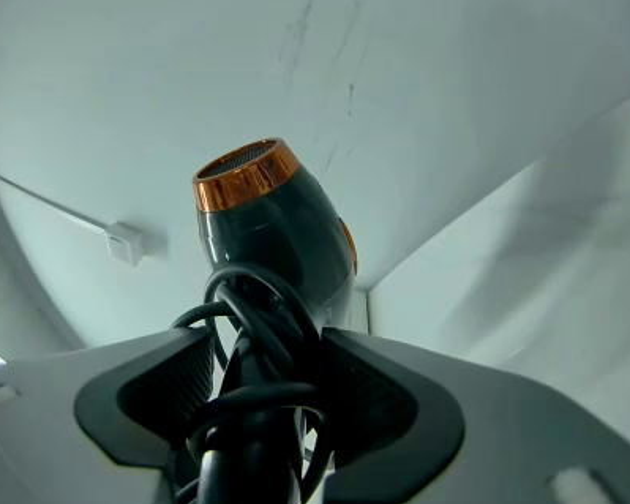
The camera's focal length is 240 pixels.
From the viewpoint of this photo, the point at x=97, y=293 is 736 mm away.
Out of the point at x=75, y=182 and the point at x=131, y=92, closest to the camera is the point at x=131, y=92.
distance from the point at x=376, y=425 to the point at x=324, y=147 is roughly 324 mm
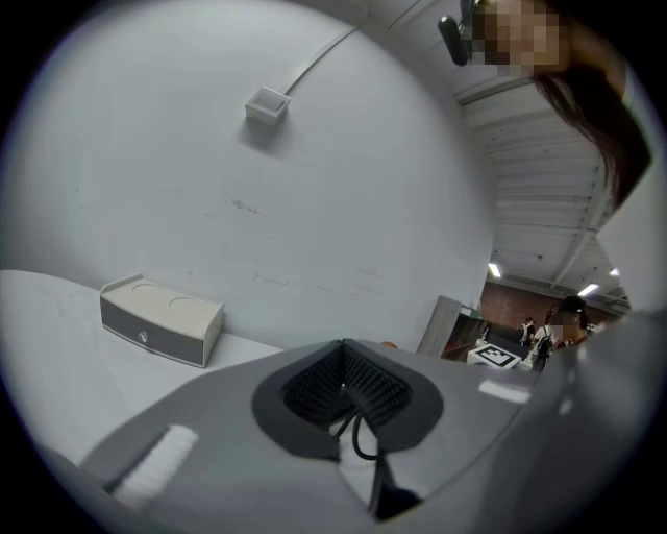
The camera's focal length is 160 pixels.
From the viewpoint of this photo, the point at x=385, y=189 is 485 mm away.
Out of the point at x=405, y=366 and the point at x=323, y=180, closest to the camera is the point at x=405, y=366.
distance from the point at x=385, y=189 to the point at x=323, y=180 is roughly 220 mm
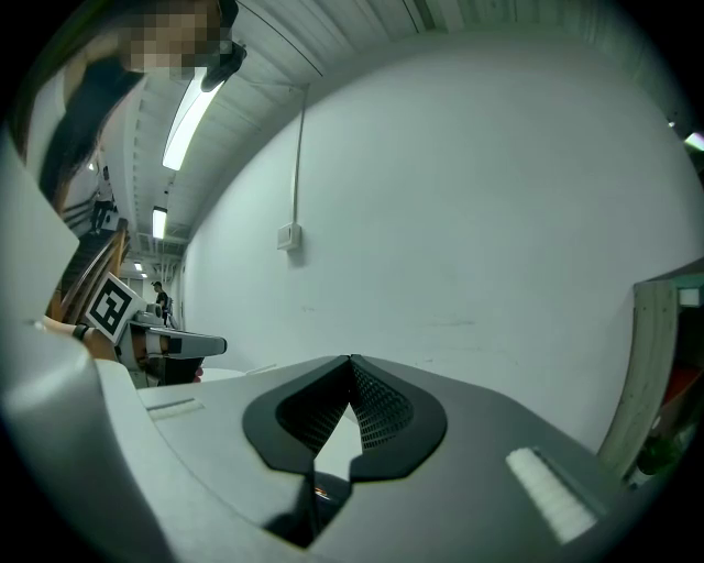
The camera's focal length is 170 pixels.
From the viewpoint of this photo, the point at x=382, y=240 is 413 mm away.
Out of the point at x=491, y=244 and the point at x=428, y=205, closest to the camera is the point at x=491, y=244.
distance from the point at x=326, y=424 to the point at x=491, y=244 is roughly 391 mm
